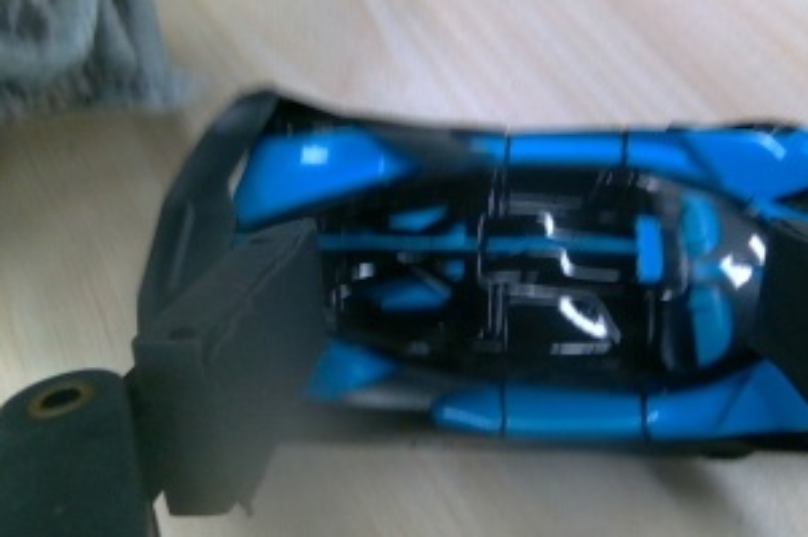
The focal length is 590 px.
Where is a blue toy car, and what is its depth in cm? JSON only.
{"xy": [543, 256], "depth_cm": 10.1}
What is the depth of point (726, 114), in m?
0.154
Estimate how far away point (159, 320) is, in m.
0.061
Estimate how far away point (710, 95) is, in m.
0.156
